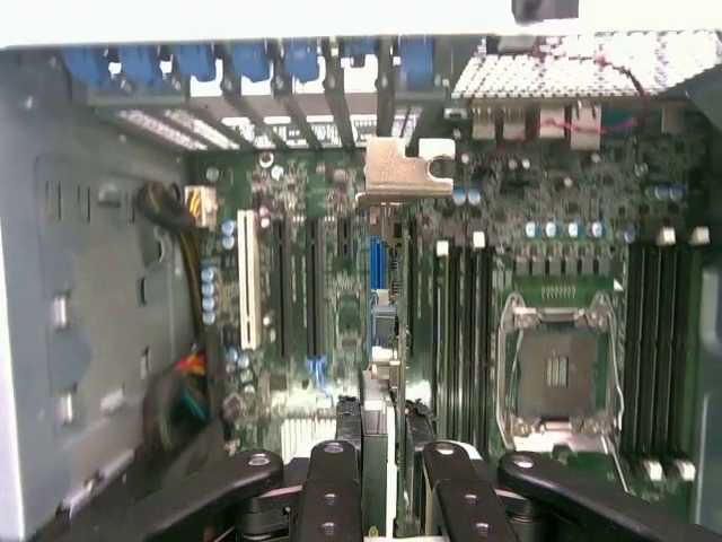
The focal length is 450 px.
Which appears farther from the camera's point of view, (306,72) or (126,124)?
(126,124)

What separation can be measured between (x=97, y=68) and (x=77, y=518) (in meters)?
0.171

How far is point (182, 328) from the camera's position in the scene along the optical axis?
0.276m

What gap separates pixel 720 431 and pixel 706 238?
0.391 feet

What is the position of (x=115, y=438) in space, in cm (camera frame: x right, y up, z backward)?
(-11.5, -7.6, -20.7)

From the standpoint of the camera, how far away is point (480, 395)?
0.947 feet

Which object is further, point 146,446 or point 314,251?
point 314,251

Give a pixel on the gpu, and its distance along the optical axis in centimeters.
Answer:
(402, 175), 12.2 centimeters

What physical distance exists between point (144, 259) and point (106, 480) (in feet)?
0.353

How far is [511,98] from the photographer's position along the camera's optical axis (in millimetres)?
240

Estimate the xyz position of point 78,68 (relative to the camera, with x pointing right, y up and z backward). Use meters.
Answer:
(-0.103, 0.076, -0.161)

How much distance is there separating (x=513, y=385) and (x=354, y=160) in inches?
6.97

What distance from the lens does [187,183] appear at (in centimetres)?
28.0

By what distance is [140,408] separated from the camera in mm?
228

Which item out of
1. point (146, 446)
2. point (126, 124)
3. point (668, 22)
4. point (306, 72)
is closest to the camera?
point (668, 22)

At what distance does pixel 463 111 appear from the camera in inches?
9.85

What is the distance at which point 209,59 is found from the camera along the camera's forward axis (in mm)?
160

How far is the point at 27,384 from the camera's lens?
0.155 meters
